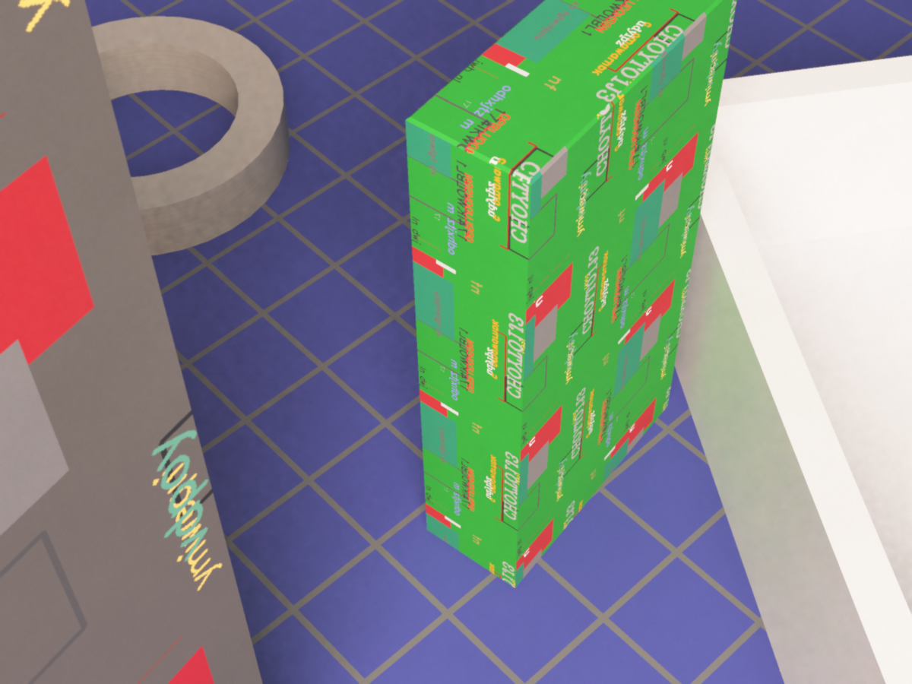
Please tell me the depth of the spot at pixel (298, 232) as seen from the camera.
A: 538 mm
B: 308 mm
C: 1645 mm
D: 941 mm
A: 538 mm
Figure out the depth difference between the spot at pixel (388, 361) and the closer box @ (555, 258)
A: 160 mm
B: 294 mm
A: 160 mm
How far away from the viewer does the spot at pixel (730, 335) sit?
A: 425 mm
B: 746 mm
A: 425 mm
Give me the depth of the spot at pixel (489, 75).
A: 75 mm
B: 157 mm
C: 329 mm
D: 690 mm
C: 329 mm
